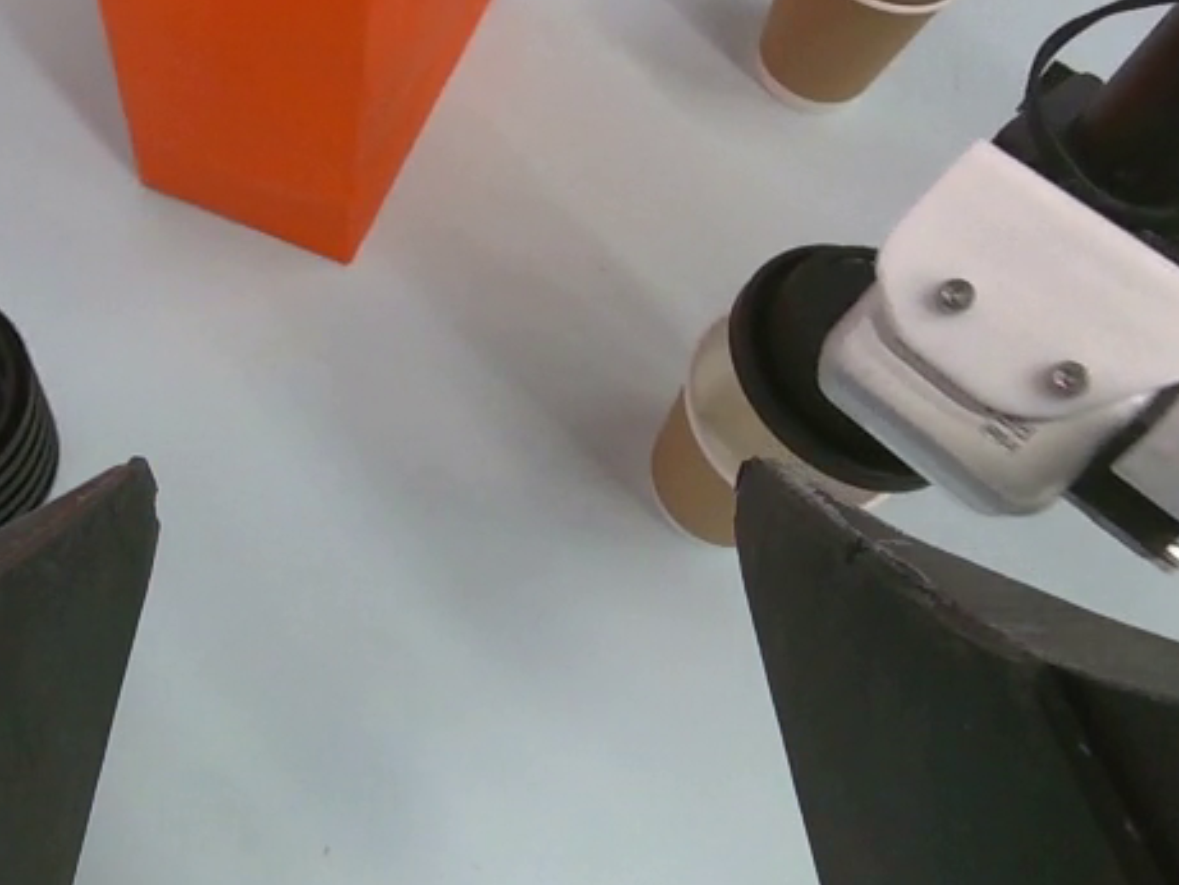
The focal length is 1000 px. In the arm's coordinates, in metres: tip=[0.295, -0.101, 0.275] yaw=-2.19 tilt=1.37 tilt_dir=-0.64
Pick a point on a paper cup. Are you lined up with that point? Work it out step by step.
Paper cup: pixel (702, 479)
Spot straight below the gripper: (381, 738)
Error right in the image ≈ 0.117 m
Error up in the image ≈ 0.086 m
Image right, in the arm's axes = (cos(yaw), sin(yaw)) = (cos(-2.19), sin(-2.19)) = (-0.580, -0.814)
Image up, in the arm's axes = (-sin(yaw), cos(yaw)) = (0.814, -0.580)
Move = error right · image right + error up · image up = 0.117 · (-0.580, -0.814) + 0.086 · (0.814, -0.580) = (0.002, -0.145) m
New position = tip + move = (0.295, -0.101) + (0.002, -0.145) = (0.297, -0.246) m
Distance to move = √(0.002² + (-0.145)²) = 0.145 m
Lined up (within 0.02 m)? 0.145 ≥ 0.02, so no
